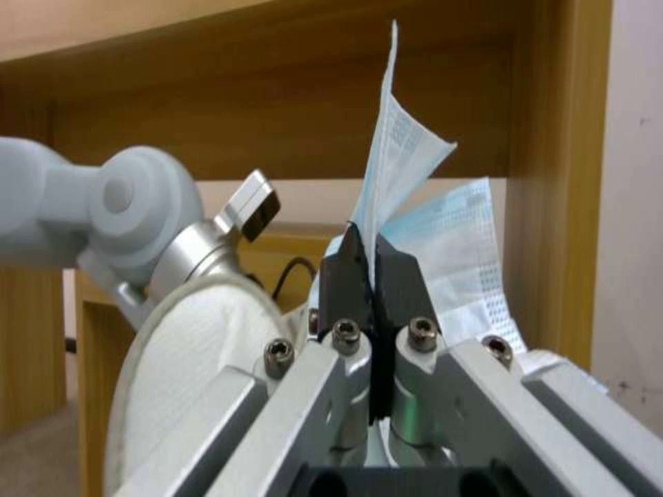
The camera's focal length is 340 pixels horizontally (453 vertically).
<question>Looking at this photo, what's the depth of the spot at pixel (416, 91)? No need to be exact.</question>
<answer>622 mm</answer>
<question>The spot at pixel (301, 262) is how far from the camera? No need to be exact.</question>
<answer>416 mm</answer>
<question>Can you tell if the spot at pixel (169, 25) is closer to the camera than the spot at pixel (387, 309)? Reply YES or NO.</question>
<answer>NO</answer>
